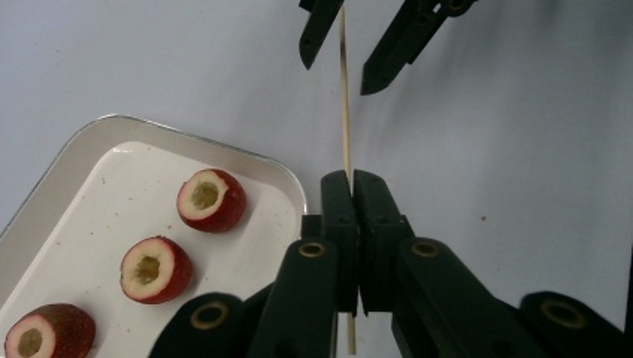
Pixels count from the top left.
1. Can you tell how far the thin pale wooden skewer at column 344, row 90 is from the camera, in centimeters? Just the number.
18
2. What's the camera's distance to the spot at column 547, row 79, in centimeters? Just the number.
16
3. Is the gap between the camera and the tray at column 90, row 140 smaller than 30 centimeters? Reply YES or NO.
YES
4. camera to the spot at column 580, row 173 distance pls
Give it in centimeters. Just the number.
14
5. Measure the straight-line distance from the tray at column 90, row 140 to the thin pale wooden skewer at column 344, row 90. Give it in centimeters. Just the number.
15
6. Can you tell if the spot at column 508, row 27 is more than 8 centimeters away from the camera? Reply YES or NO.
YES
